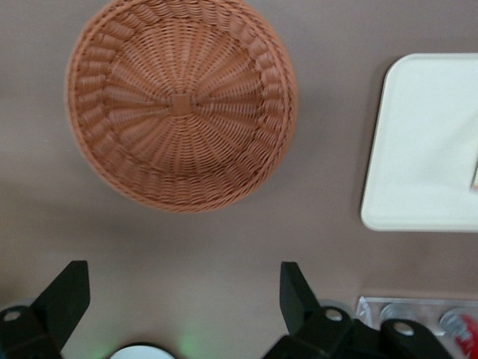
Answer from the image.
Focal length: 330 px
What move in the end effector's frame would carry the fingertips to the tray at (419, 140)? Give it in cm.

31.5 cm right, 3.1 cm up, 31.3 cm forward

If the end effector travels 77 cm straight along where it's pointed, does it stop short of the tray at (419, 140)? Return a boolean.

False

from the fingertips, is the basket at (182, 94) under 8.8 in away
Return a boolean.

False

